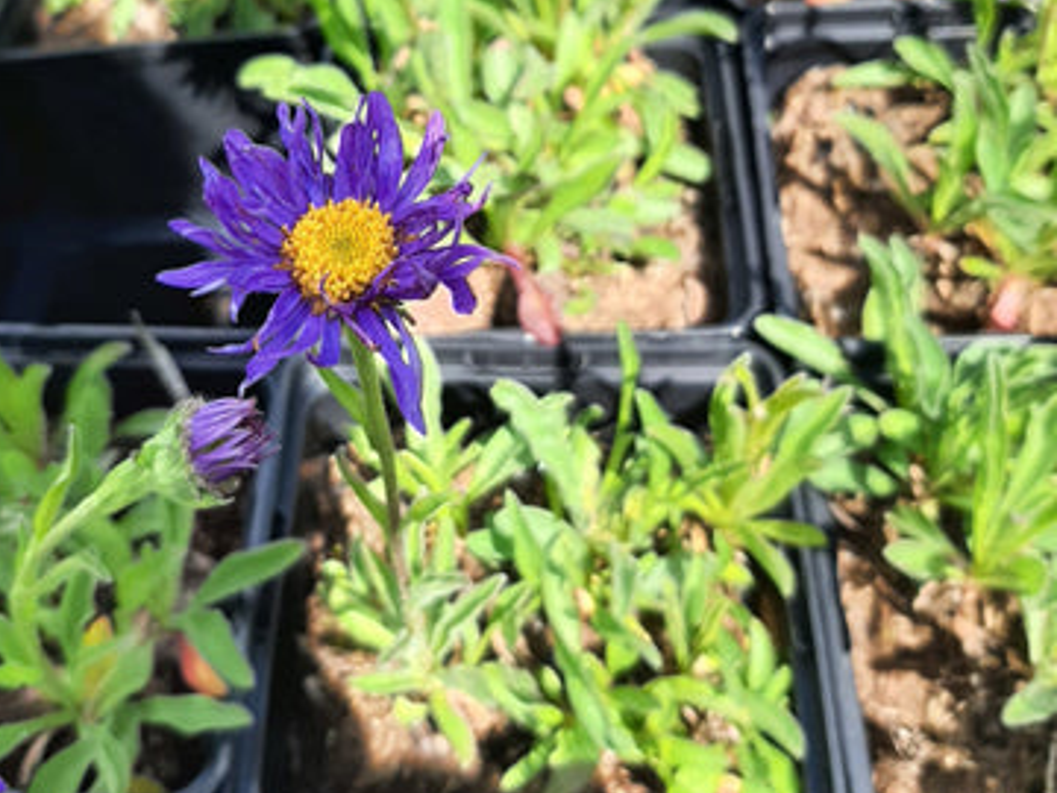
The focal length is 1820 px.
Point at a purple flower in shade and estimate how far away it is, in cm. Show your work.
Pixel: (336, 242)
Edge pixels: (171, 221), (500, 259)
Size in pixels = √((500 − 171)² + (259 − 221)²) = 331 px
Physical size ≈ 4.3 cm
Depth = focal length × physical size ÷ size in pixels = 1820 × 4.3 ÷ 331 = 23.6 cm
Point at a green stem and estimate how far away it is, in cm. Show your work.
Pixel: (386, 456)
Edge pixels: (359, 339), (406, 600)
Size in pixels = √((406 − 359)² + (600 − 339)²) = 265 px
Physical size ≈ 3.5 cm
Depth = focal length × physical size ÷ size in pixels = 1820 × 3.5 ÷ 265 = 24.0 cm
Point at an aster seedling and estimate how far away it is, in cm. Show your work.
Pixel: (597, 588)
Edge pixels: (333, 553), (767, 624)
Size in pixels = √((767 − 333)² + (624 − 553)²) = 440 px
Physical size ≈ 7.1 cm
Depth = focal length × physical size ÷ size in pixels = 1820 × 7.1 ÷ 440 = 29.4 cm
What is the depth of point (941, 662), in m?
0.305
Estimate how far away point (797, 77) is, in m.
0.387
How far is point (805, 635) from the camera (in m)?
0.292
